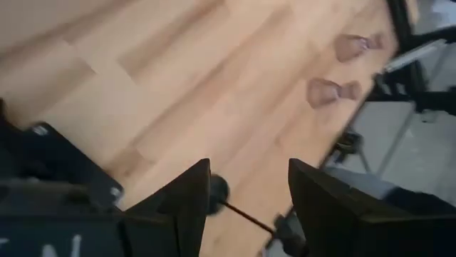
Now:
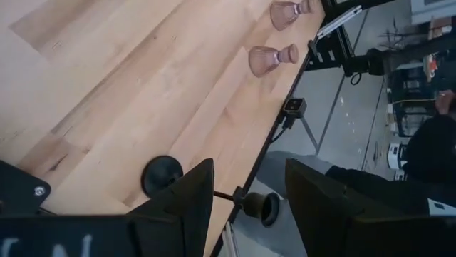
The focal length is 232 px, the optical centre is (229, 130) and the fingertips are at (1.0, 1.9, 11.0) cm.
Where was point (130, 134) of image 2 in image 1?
[189, 152]
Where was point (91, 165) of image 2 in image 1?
[155, 176]
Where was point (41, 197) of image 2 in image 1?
[117, 198]
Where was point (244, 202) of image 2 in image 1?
[285, 239]
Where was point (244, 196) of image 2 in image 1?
[289, 235]
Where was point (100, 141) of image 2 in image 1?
[164, 156]
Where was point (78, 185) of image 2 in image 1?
[145, 191]
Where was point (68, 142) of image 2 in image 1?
[139, 153]
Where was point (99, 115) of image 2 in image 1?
[166, 133]
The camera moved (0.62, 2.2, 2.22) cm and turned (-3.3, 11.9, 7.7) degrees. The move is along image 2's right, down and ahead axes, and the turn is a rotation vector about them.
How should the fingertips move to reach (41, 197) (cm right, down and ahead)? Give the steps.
In image 1: (117, 198)
Lens distortion: small, but there's too little parallax to triangulate reliably
Estimated depth: about 23.4 cm
Right of the camera: about -19.3 cm
Down from the camera: about 6.8 cm
From the fingertips = (right, down, depth) - fingertips = (-19.3, 6.8, 23.4) - (1.0, 1.9, 11.0) = (-20.3, 4.9, 12.4) cm
Between the fingers? no
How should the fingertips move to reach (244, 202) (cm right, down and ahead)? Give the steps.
In image 1: (285, 239)
Lens distortion: small, but there's too little parallax to triangulate reliably
Estimated depth: about 22.7 cm
Right of the camera = (x - centre x) * depth / focal length = (244 - 229) * 22.7 / 232 = 1.5 cm
Down from the camera = (y - centre y) * depth / focal length = (202 - 130) * 22.7 / 232 = 7.0 cm
From the fingertips = (right, down, depth) - fingertips = (1.5, 7.0, 22.7) - (1.0, 1.9, 11.0) = (0.5, 5.1, 11.7) cm
Between the fingers? no
